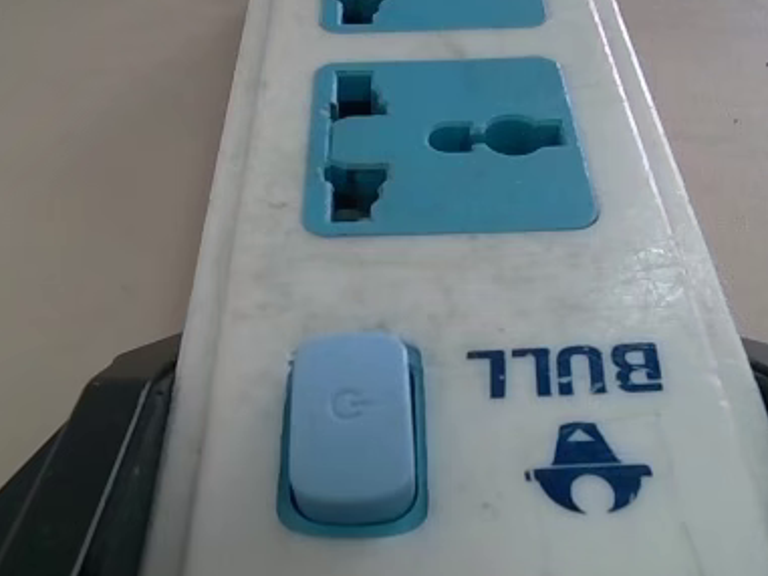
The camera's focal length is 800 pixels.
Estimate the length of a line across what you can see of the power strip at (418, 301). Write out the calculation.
Physical size ≈ 5.8 cm
Opposite edges: (176, 388), (689, 205)
Apparent size = √((689 - 176)² + (388 - 205)²) = 545 px
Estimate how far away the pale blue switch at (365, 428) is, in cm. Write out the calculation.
Physical size ≈ 1.1 cm
Opposite edges: (287, 428), (414, 428)
Apparent size = 414 - 287 = 127 px
Depth = focal length × physical size / apparent size = 800 × 1.1 / 127 = 6.9 cm
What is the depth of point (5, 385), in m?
0.12
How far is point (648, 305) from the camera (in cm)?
7.8
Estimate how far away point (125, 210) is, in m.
0.14
